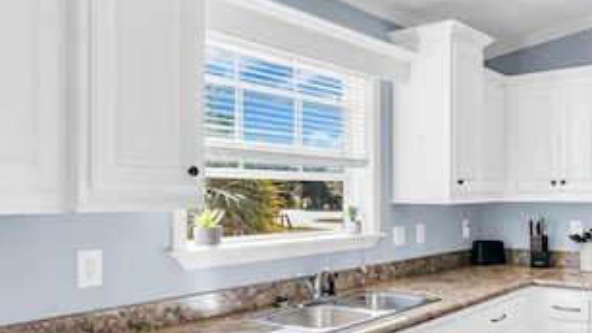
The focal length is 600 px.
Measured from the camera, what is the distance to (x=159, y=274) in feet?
7.52

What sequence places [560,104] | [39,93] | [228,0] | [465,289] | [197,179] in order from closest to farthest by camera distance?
[39,93] < [197,179] < [228,0] < [465,289] < [560,104]

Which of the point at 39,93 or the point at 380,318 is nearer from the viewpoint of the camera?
the point at 39,93

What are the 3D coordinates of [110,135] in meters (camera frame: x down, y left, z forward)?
(-0.08, 0.50, 1.79)

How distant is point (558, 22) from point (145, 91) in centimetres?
296

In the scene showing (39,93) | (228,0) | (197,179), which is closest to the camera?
(39,93)

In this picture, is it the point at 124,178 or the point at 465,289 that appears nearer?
the point at 124,178

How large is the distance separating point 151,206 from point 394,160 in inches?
70.4

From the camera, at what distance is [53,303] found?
2007 mm

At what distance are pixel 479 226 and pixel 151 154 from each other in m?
2.86

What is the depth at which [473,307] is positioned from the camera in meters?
2.72

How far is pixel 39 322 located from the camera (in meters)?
1.96

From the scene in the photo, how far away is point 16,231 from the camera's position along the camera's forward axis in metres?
1.94

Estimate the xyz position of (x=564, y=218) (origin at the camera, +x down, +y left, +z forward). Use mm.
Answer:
(347, -1795, 3757)

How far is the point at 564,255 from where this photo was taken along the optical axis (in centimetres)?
373

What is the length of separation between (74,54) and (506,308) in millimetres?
2343

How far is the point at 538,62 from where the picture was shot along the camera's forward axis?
3.97m

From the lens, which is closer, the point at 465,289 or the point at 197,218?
the point at 197,218

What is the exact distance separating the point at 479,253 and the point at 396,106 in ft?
4.23

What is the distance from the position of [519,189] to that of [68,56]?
9.40ft

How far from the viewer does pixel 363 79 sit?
3.23 metres

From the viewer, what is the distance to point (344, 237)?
303 centimetres

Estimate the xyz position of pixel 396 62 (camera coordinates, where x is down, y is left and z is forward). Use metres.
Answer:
(-0.57, -0.56, 3.26)
